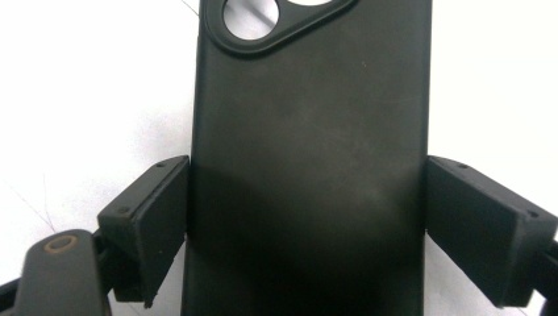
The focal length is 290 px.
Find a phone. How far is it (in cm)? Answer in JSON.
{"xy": [304, 223], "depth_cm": 8.1}
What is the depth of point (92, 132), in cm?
10.2
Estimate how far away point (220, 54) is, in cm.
8.3
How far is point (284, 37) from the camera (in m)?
0.082
